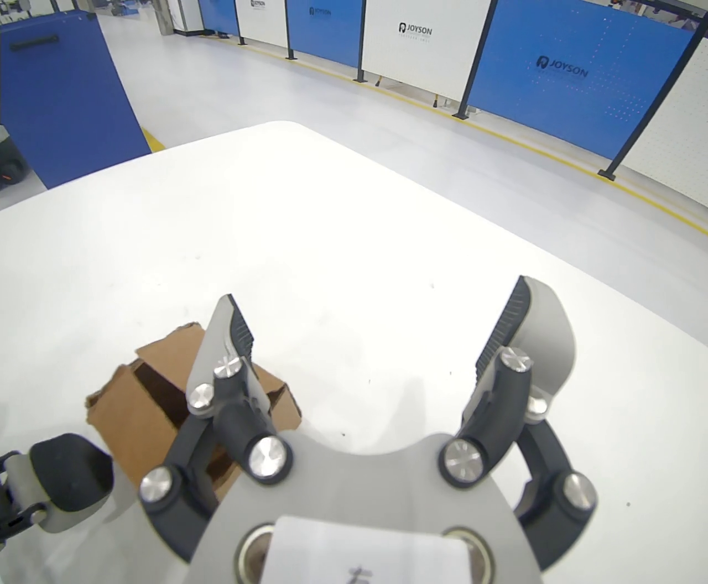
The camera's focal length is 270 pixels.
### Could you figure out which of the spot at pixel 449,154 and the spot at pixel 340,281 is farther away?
The spot at pixel 449,154.

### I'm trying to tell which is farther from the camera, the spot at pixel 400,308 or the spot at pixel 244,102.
The spot at pixel 244,102.

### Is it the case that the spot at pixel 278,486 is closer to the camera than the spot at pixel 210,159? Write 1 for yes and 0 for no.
1

